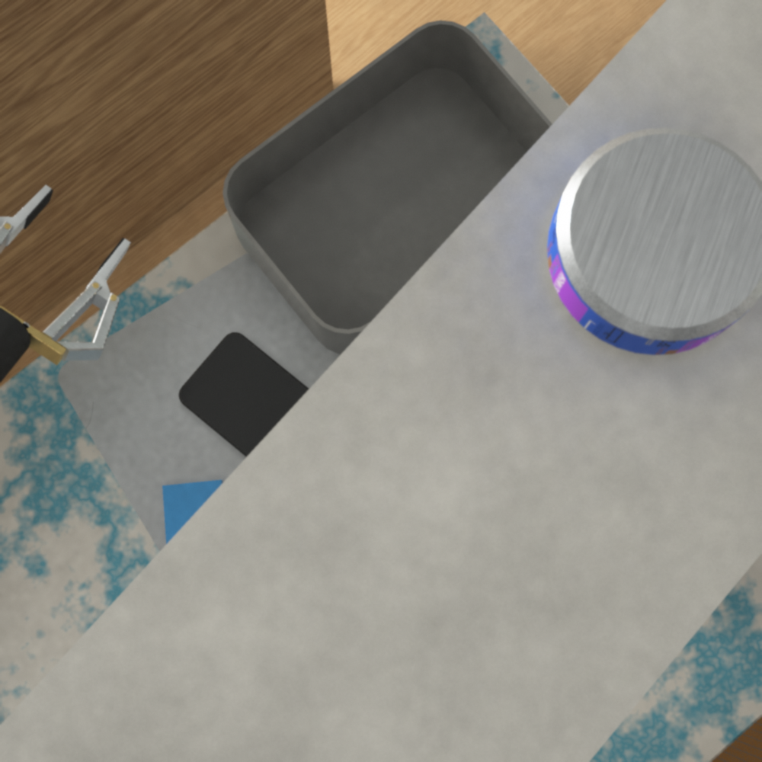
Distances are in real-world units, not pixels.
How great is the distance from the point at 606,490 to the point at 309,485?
0.384 ft

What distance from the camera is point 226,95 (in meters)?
1.50

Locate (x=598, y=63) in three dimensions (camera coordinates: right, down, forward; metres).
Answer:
(0.323, -0.472, 1.750)

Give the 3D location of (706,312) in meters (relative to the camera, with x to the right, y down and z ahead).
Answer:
(0.122, -0.026, 0.441)

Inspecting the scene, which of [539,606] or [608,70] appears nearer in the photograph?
[539,606]

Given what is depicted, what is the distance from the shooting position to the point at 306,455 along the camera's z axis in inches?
18.37

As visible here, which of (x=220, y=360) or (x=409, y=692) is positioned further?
(x=220, y=360)

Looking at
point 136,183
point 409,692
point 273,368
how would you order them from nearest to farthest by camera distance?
point 409,692, point 273,368, point 136,183

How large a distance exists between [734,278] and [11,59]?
2.859ft

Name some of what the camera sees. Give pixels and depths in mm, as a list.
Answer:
- can (658, 241): 446 mm

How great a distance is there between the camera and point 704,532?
1.514ft

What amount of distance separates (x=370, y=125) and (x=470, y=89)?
95 mm

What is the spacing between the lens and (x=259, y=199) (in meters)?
1.03

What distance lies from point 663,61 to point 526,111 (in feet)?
1.59

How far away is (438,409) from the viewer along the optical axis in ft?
1.54

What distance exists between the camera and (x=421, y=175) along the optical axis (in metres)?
1.03

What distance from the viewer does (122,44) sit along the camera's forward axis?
1230 millimetres

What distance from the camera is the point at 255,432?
985mm
